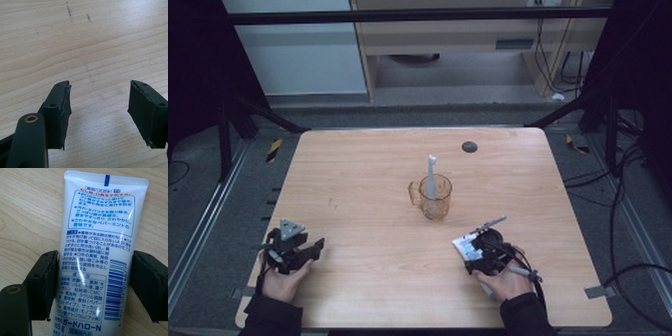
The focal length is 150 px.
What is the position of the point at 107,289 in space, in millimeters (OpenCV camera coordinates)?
(13, 20, 83)

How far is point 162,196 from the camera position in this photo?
116mm

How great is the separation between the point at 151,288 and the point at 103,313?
27 millimetres

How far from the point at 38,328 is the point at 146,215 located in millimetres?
115

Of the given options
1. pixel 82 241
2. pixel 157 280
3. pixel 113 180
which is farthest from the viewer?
pixel 113 180

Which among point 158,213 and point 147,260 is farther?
point 158,213

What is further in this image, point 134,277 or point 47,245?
point 47,245

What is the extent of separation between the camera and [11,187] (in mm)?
122

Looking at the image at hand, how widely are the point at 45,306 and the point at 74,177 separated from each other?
0.092 m

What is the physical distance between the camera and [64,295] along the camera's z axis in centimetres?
7.9

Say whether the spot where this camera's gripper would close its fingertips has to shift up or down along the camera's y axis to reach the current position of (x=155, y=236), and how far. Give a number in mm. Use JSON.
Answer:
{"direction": "up", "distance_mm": 20}

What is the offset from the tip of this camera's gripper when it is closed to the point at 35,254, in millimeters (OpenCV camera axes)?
(-44, -7, 3)

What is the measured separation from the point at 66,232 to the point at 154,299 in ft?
0.199

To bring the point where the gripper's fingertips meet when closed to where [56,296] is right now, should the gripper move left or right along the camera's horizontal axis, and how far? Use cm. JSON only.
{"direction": "left", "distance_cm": 2.1}

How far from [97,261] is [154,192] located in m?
0.076

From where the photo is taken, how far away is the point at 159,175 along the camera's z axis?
0.388ft

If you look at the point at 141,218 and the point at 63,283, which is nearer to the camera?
the point at 63,283

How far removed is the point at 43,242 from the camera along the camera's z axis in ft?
0.382

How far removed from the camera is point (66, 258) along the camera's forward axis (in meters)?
0.086

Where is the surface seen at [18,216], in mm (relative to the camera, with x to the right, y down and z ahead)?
(-52, -28, 119)

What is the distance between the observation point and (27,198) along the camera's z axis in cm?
12.1

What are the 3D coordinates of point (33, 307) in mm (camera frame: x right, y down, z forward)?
(-23, 25, 68)

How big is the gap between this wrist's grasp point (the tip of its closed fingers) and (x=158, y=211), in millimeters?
63

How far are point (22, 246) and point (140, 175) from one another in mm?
107

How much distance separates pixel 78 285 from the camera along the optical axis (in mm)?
83

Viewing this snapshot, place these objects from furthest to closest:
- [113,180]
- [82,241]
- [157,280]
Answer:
[113,180] → [82,241] → [157,280]

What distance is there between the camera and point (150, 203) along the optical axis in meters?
0.116
